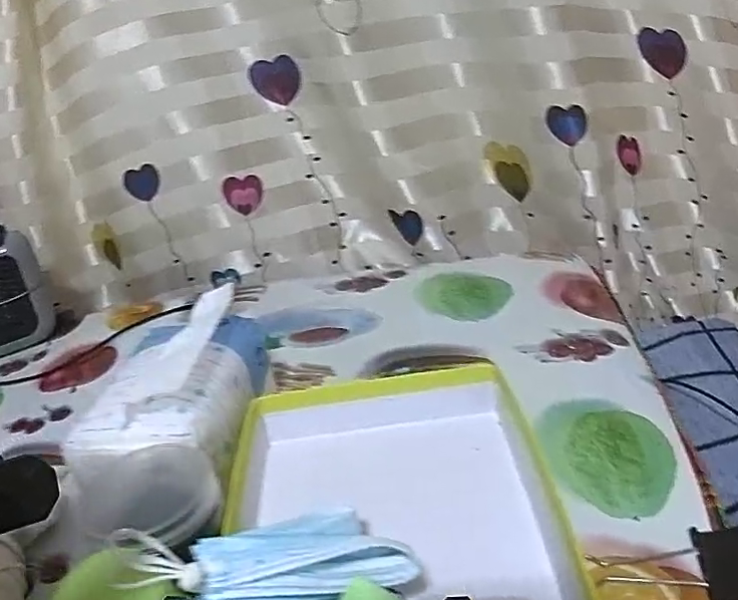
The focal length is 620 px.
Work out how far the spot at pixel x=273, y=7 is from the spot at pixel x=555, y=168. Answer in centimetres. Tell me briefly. From the spot at pixel x=273, y=7 to the spot at pixel x=555, y=168 it is 36.3 centimetres.
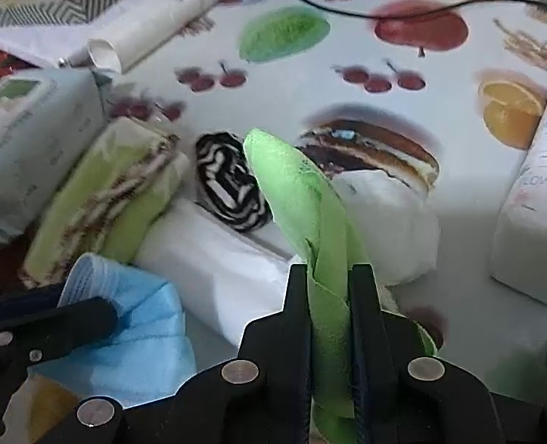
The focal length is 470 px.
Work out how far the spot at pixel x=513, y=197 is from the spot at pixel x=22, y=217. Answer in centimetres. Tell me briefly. From the spot at pixel x=513, y=197 to the spot at pixel x=22, y=217 it is 29.0 centimetres.
